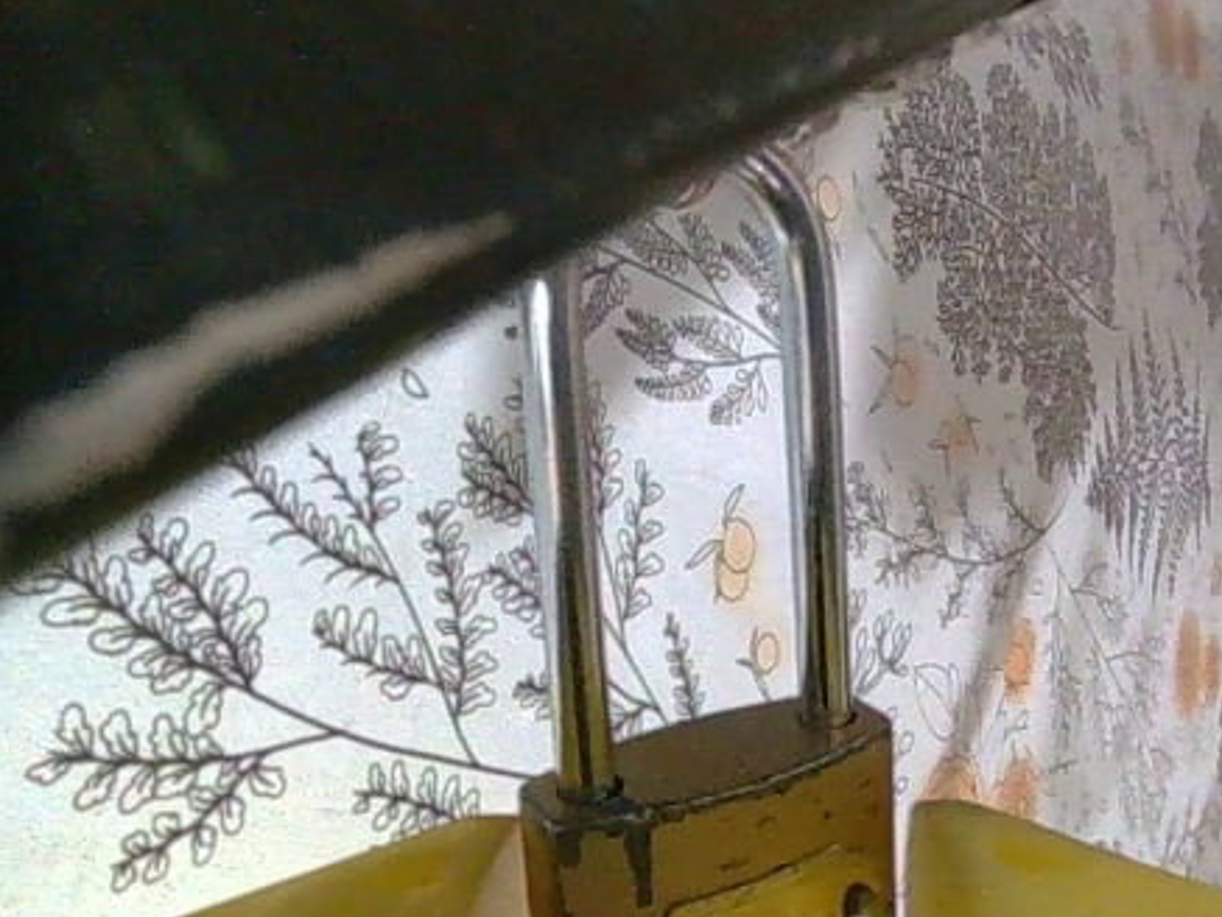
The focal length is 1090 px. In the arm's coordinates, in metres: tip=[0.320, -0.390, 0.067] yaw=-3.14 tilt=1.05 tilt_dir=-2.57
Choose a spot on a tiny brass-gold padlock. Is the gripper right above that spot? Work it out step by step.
Tiny brass-gold padlock: pixel (706, 910)
Where the gripper would land: (721, 861)
Gap right in the image ≈ -0.005 m
Gap up in the image ≈ -0.002 m
Image right, in the arm's axes = (cos(yaw), sin(yaw)) = (cos(-3.14), sin(-3.14)) = (-1.000, -0.002)
Image up, in the arm's axes = (-sin(yaw), cos(yaw)) = (0.002, -1.000)
Move = gap right × image right + gap up × image up = -0.005 × (-1.000, -0.002) + (-0.002) × (0.002, -1.000) = (0.005, 0.002) m
Goal = tip + move = (0.320, -0.390) + (0.005, 0.002) = (0.325, -0.388) m
Length of the move = √(0.005² + 0.002²) = 0.005 m
Lined up (within 0.02 m)? 0.005 < 0.02, so yes
